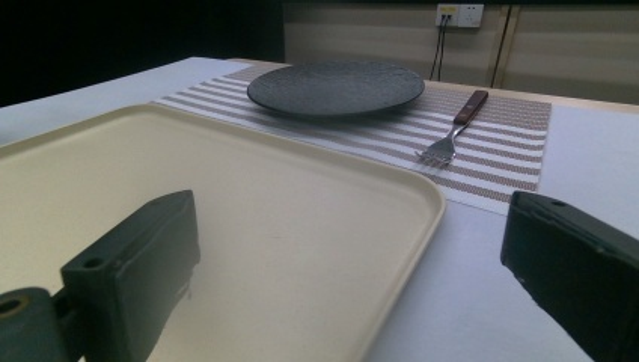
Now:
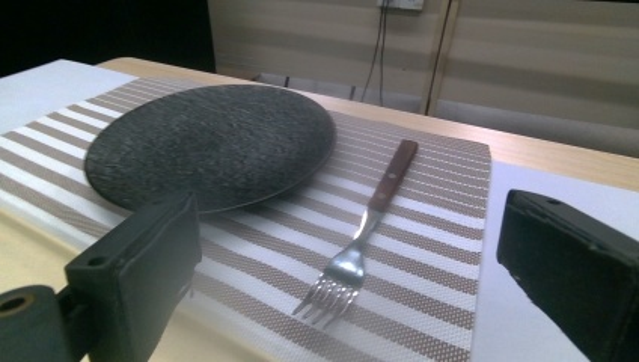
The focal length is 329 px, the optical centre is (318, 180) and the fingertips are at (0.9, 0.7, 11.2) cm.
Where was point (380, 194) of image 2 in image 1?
[461, 114]
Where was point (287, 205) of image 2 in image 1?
[391, 123]
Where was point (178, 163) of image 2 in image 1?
[309, 96]
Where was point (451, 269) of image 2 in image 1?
[521, 152]
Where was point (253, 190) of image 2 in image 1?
[368, 109]
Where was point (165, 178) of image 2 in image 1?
[302, 103]
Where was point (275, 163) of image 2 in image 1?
[379, 97]
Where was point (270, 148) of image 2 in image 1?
[374, 90]
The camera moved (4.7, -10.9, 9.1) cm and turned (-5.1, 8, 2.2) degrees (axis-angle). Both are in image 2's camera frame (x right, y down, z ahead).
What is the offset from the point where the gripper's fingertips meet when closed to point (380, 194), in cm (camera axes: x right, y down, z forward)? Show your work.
Match in image 1: (461, 114)
Lens distortion: small
Without the rotation = (461, 114) rotated by (5.1, -8, -2.2) degrees = (409, 82)
Disparity in y = 82 − 194 = -112 px
Pixels from centre = 82 − 180 = -98 px
Depth = (focal length × move down − pixels from centre × move ahead) ÷ disparity = (329 × (-10.9) − (-98) × 9.1) ÷ (-112) = (-3586.1 − (-891.8)) ÷ (-112) = -2694.3 ÷ (-112) = 24.1 cm
Right of the camera = (x − centre x) × depth ÷ focal length = (380 − 318) × 24.1 ÷ 329 = 4.5 cm
Down from the camera = (y − centre y) × depth ÷ focal length = (194 − 180) × 24.1 ÷ 329 = 1.0 cm
Offset = (right, down, depth) − fingertips = (4.5, 1.0, 24.1) − (0.9, 0.7, 11.2) = (3.6, 0.3, 12.9) cm
Between the fingers? no
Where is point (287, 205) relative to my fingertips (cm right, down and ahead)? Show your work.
Match in image 1: (391, 123)
Lens distortion: small
Without the rotation = (391, 123) rotated by (5.1, -8, -2.2) degrees = (342, 92)
Disparity in y = 92 − 205 = -113 px
Pixels from centre = 92 − 180 = -88 px
Depth = (focal length × move down − pixels from centre × move ahead) ÷ disparity = (329 × (-10.9) − (-88) × 9.1) ÷ (-113) = (-3586.1 − (-800.8)) ÷ (-113) = -2785.3 ÷ (-113) = 24.6 cm
Right of the camera = (x − centre x) × depth ÷ focal length = (287 − 318) × 24.6 ÷ 329 = -2.3 cm
Down from the camera = (y − centre y) × depth ÷ focal length = (205 − 180) × 24.6 ÷ 329 = 1.9 cm
Offset = (right, down, depth) − fingertips = (-2.3, 1.9, 24.6) − (0.9, 0.7, 11.2) = (-3.2, 1.2, 13.4) cm
Between the fingers? no
